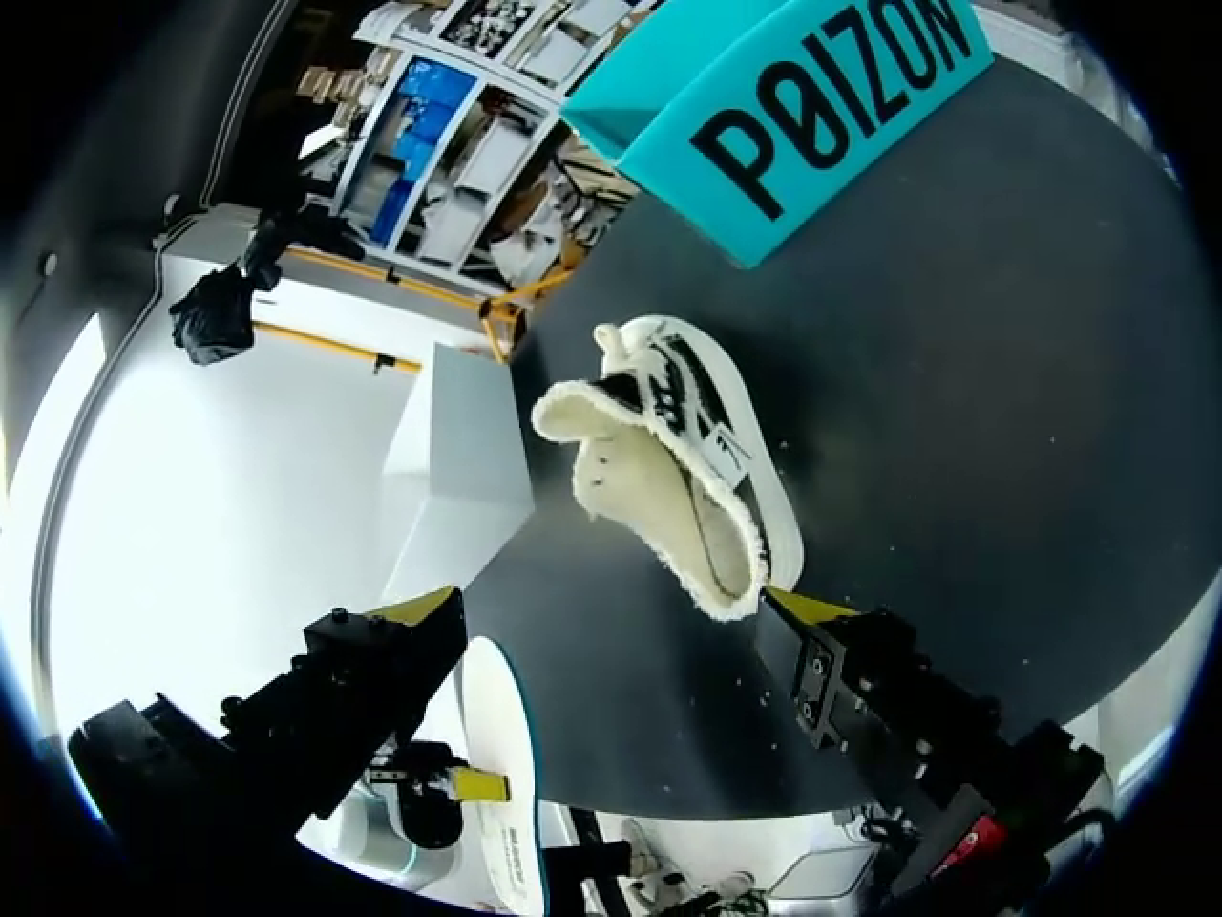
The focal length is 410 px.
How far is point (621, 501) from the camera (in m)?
0.267
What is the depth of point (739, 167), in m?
0.221
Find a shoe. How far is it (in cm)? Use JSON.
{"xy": [701, 476], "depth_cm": 22.2}
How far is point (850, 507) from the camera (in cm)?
21.8
